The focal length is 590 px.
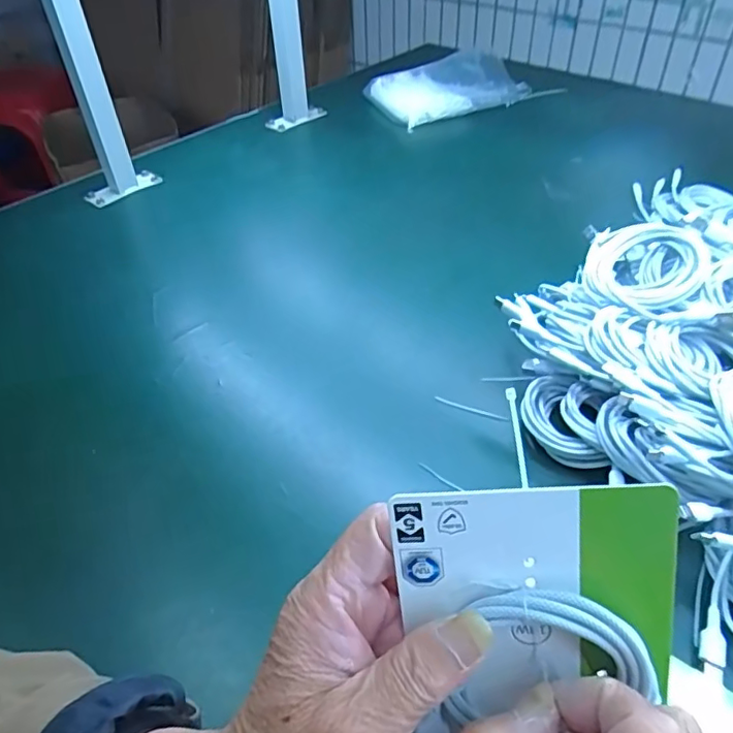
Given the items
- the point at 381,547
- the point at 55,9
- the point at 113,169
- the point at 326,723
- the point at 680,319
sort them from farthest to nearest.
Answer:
the point at 113,169 → the point at 55,9 → the point at 680,319 → the point at 381,547 → the point at 326,723

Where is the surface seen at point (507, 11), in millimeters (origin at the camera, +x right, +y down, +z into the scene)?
(358, -902, 1499)

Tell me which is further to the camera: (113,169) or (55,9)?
(113,169)

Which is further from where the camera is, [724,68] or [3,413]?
[724,68]

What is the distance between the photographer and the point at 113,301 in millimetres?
642

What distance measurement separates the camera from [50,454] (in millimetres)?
479

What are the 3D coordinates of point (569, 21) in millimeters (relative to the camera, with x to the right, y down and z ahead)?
(490, -834, 1423)

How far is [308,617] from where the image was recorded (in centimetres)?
21.9

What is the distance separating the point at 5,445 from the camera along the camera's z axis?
19.25 inches

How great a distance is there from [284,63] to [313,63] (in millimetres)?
1036

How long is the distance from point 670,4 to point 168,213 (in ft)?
3.87

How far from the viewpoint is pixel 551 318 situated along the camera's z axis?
1.577ft

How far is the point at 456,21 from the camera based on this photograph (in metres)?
1.61

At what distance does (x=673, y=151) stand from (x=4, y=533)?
93.1 centimetres

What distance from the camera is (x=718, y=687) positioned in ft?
1.04

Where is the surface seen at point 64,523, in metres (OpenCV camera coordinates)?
(-0.221, 0.115, 0.432)

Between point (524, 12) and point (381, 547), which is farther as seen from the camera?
point (524, 12)

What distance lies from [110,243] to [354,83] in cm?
53.6

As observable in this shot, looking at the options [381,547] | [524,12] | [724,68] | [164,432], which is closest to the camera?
[381,547]

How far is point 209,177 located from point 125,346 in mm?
336

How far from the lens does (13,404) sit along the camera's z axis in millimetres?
524

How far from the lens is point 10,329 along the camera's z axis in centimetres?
60.8

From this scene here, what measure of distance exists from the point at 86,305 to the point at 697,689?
0.63 m
